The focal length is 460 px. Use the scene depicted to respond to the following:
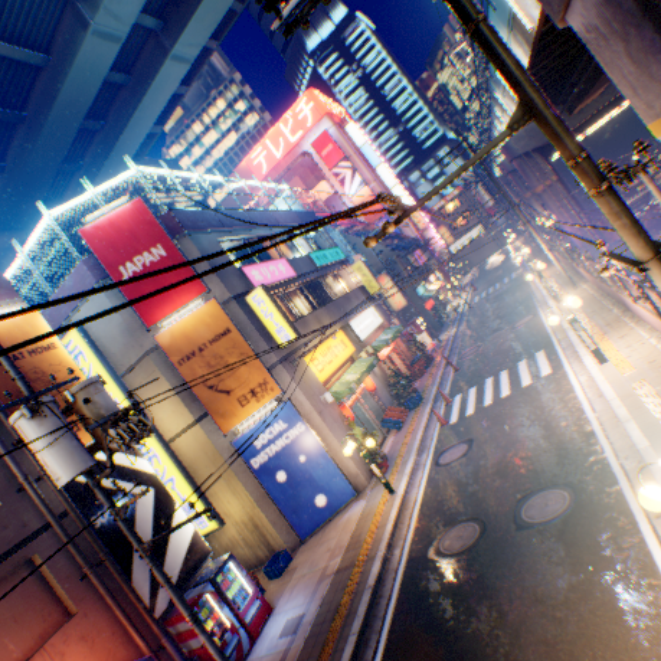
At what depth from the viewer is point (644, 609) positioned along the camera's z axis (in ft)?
22.1

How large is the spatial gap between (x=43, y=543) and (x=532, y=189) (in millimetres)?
39356

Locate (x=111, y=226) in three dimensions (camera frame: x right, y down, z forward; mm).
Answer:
(-7999, -3714, 16187)

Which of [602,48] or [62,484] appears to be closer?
[62,484]

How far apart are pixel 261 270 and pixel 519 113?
15.6m

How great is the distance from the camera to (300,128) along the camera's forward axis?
6399cm

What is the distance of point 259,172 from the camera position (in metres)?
66.9

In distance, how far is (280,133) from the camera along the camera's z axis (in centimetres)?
6492

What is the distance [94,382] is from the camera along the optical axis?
30.3ft

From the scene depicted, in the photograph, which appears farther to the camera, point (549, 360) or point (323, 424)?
point (549, 360)

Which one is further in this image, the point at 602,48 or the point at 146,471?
the point at 146,471

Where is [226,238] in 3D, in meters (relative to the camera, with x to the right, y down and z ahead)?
(-4.57, -3.89, 19.74)

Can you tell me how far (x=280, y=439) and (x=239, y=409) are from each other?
1.83 m

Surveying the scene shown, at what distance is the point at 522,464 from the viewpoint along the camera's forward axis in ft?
40.7

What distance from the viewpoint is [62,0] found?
2057cm

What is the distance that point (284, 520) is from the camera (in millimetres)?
15905

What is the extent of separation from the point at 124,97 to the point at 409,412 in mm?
24757

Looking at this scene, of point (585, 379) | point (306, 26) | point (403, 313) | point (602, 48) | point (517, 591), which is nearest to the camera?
point (306, 26)

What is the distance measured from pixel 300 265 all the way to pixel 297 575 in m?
15.4

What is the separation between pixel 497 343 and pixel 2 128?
94.8 ft

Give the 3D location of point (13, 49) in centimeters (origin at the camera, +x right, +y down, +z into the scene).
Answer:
(-1455, -1277, 2045)

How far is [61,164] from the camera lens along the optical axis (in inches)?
1135

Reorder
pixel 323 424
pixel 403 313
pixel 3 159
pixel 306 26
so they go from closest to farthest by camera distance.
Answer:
pixel 306 26 → pixel 323 424 → pixel 3 159 → pixel 403 313
